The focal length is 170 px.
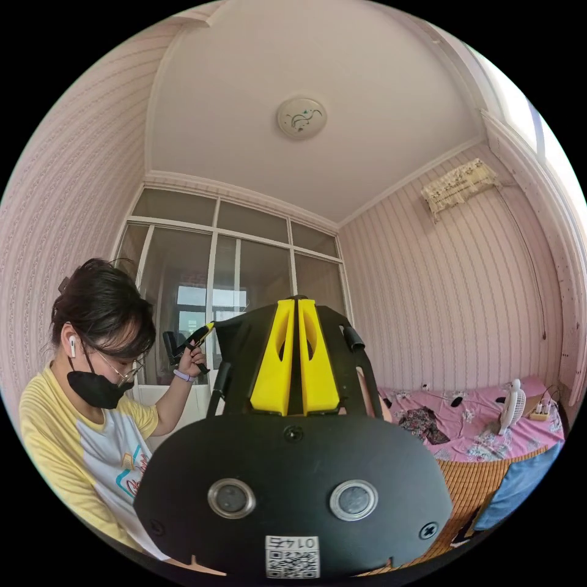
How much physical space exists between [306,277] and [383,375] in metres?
1.516

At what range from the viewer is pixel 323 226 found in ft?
7.674

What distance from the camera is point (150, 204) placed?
3.876ft

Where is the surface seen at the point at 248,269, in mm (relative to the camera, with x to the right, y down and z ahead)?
(-441, -291, 1625)

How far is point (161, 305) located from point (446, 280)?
260.4 cm

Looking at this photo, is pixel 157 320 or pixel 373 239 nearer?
pixel 157 320

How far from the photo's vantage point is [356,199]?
6.412ft

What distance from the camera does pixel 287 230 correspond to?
78.93 inches

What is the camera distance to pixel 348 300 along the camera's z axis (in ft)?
7.458

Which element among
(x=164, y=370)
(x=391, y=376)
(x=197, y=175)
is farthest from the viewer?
(x=391, y=376)

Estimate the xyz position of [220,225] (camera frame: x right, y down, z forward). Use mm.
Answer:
(-734, -738, 1539)

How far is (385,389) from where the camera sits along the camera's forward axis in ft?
5.319

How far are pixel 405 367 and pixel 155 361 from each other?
240.7cm

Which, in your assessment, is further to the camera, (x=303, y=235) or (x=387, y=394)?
(x=303, y=235)

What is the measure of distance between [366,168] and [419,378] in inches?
91.66

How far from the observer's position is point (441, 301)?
1338mm

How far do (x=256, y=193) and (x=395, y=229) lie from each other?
5.601 ft

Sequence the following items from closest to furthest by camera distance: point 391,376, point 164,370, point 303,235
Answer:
point 164,370, point 391,376, point 303,235

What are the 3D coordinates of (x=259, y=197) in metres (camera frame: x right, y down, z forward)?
(-0.401, -1.196, 1.791)

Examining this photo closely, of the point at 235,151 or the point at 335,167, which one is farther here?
the point at 335,167

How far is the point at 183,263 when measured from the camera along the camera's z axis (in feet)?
4.276

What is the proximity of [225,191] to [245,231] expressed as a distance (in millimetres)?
523

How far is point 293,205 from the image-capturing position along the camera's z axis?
2040 mm
